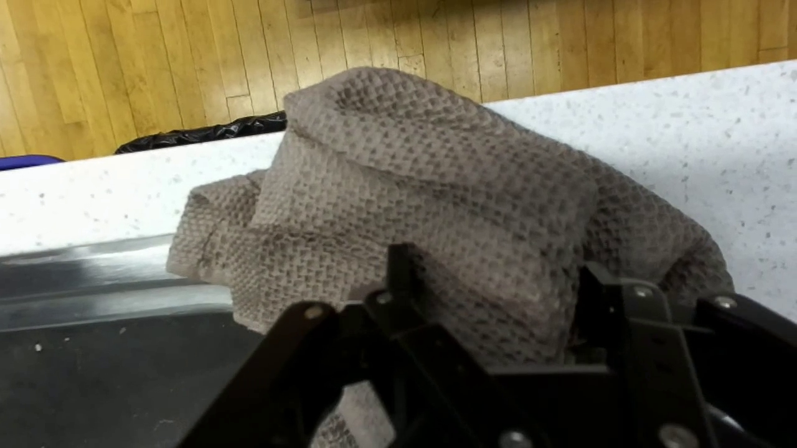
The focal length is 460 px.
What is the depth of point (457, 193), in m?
0.146
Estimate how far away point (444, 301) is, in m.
0.144
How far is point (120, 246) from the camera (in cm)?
20.3
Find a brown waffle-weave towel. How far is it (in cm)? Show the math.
Position in the image: (373, 199)
Endpoints: (214, 183), (725, 262)
Size in pixels = √((725 − 214)² + (262 − 183)²) = 517 px
Physical size ≈ 19.3 cm
Distance from the camera = focal length × physical size ÷ size in pixels = 460 × 19.3 ÷ 517 = 17.2 cm
